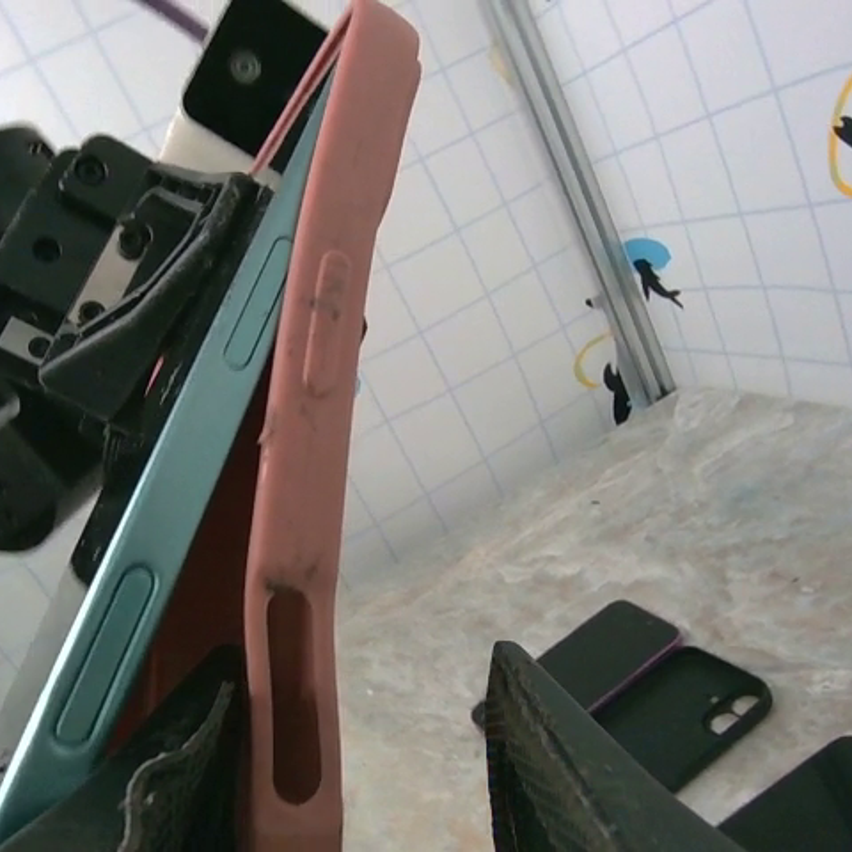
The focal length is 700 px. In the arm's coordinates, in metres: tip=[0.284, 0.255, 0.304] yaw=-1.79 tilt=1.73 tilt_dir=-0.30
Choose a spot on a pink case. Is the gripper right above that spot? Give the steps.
Pink case: pixel (332, 410)
Going straight down, the gripper lands at: (366, 680)
Gap right in the picture ≈ 0.014 m (measured parallel to the ground, though from here the point appears left of the landing spot)
Gap up in the picture ≈ -0.004 m
Picture right, in the arm's axes = (cos(yaw), sin(yaw)) = (cos(-1.79), sin(-1.79)) = (-0.217, -0.976)
Picture up, in the arm's axes = (-sin(yaw), cos(yaw)) = (0.976, -0.217)
Move = gap right · picture right + gap up · picture up = 0.014 · (-0.217, -0.976) + (-0.004) · (0.976, -0.217) = (-0.007, -0.013) m
Goal = tip + move = (0.284, 0.255) + (-0.007, -0.013) = (0.277, 0.242) m
Length of the move = √((-0.007)² + (-0.013)²) = 0.015 m
Lined up (within 0.02 m)? 0.015 < 0.02, so yes
